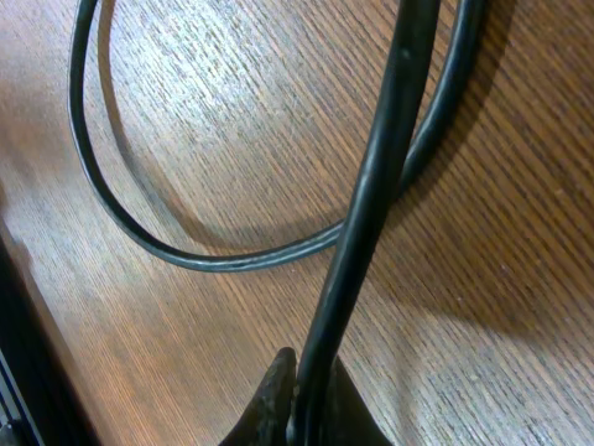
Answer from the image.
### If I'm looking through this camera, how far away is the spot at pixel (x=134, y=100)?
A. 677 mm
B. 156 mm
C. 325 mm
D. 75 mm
B. 156 mm

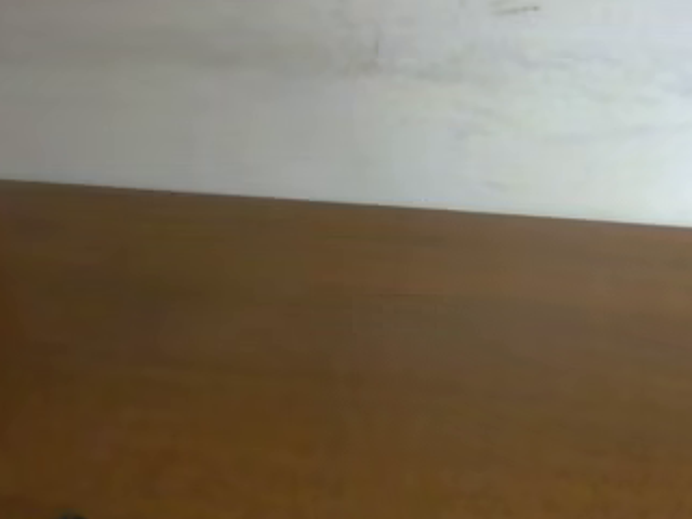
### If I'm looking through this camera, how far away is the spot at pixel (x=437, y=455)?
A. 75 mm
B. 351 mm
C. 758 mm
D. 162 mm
B. 351 mm

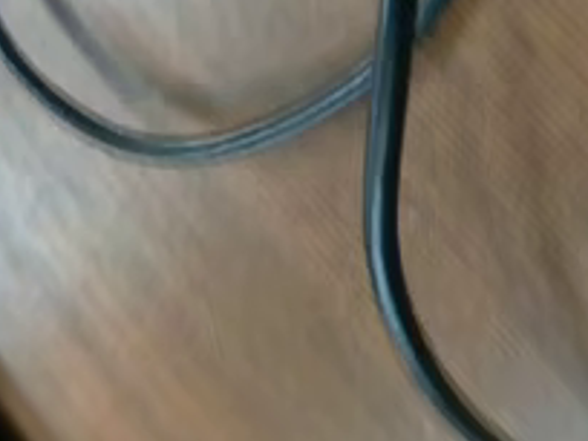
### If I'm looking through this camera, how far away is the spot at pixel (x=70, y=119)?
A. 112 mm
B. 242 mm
B. 242 mm

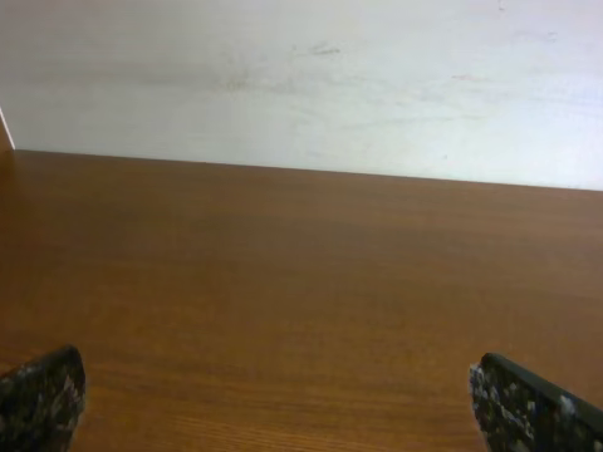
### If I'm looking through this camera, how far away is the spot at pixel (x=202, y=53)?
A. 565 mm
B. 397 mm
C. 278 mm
A. 565 mm

